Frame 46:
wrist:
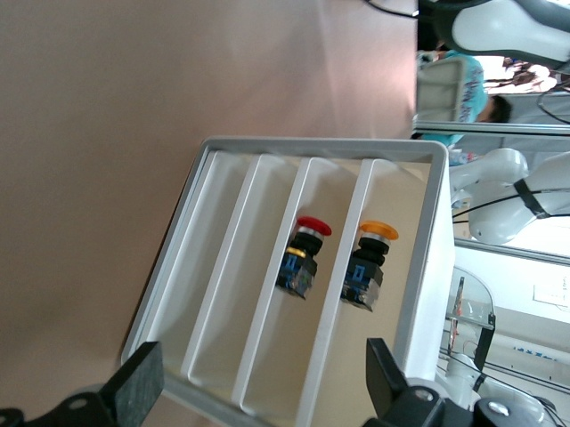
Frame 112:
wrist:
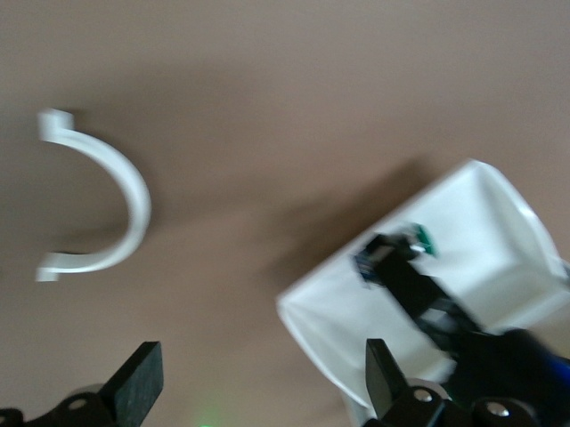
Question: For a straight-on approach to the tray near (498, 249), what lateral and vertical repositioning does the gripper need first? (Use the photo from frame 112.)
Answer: 10.4 inches to the right and 0.1 inches up.

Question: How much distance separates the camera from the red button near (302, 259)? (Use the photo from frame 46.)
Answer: 13.1 inches.

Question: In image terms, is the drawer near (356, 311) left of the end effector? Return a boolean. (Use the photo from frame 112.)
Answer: False

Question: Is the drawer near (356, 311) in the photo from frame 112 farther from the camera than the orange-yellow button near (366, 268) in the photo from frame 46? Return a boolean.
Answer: True

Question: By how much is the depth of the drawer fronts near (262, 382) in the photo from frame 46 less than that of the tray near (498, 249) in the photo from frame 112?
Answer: 3.9 inches.

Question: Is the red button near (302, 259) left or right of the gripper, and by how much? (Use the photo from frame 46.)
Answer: 0.9 inches to the right.

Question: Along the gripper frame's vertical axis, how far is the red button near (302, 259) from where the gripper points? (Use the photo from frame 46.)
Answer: 0.3 inches up.

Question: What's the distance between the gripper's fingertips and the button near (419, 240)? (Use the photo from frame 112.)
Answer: 9.2 inches.

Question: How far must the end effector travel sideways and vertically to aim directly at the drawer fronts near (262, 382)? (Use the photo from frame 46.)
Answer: 0.5 inches to the left and 4.0 inches down.

